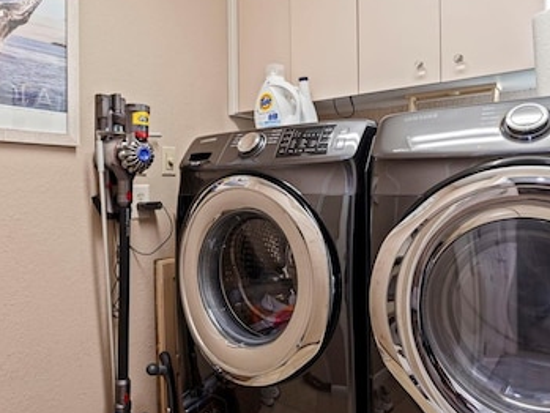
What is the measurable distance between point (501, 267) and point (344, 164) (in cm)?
43

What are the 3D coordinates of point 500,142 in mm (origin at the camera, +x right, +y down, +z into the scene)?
(458, -131, 900)

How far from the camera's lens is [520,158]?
2.84 ft

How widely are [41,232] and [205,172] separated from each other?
0.56 m

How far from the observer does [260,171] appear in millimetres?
1281

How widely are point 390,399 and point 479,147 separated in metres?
0.60

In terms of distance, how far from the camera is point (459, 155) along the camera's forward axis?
0.94 meters

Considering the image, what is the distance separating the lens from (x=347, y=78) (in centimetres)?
177

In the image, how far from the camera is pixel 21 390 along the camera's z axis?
1.42m

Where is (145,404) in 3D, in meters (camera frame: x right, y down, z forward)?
(-0.49, 0.75, 1.75)

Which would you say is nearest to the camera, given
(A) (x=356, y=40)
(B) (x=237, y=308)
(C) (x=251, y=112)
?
(B) (x=237, y=308)

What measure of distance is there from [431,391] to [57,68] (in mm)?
1428

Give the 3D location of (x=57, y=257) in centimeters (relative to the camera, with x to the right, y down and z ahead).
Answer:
(-72, 17, 148)

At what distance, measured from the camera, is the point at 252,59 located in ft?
6.69

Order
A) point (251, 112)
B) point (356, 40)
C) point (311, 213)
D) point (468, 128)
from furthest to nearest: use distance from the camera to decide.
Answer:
point (251, 112) > point (356, 40) > point (311, 213) > point (468, 128)

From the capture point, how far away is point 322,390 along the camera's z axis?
1.16 metres

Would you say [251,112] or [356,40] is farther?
[251,112]

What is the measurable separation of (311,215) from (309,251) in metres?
0.09

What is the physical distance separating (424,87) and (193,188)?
3.02 feet

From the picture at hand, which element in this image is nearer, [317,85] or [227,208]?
[227,208]

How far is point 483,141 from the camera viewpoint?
3.02ft

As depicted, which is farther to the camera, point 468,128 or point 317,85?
point 317,85

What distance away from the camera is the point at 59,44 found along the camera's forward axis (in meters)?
1.45
